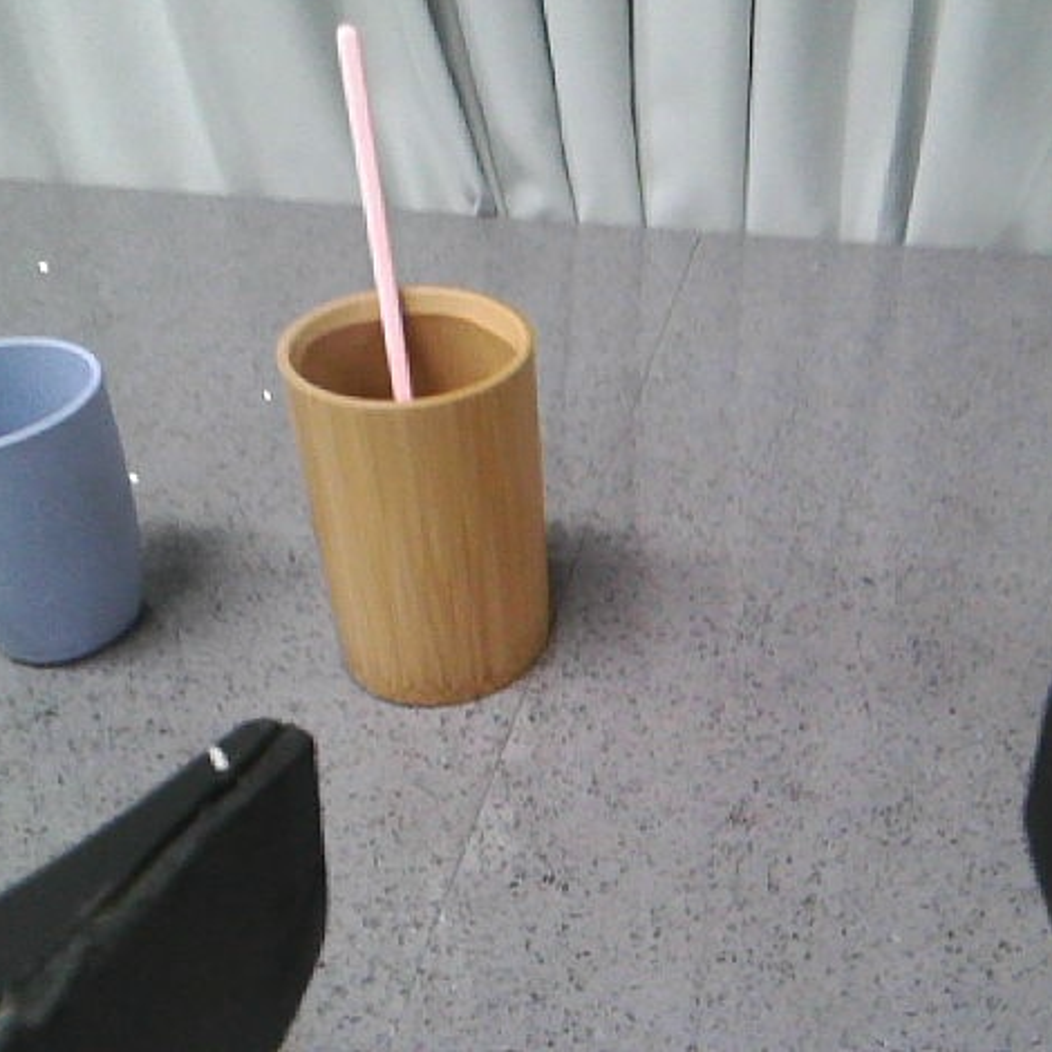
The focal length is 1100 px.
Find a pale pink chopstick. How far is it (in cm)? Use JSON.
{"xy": [352, 61], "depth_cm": 33.9}
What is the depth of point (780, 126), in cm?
71.7
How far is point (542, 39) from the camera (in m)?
0.718
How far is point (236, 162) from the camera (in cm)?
80.7
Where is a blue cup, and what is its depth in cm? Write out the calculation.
Position in the image: (39, 538)
Edge pixels: (39, 339), (39, 663)
Size in the image = 663 - 339 = 324 px
Physical size ≈ 12.0 cm
Distance from the camera = focal length * physical size / size in the image = 1100 * 12.0 / 324 = 40.7 cm
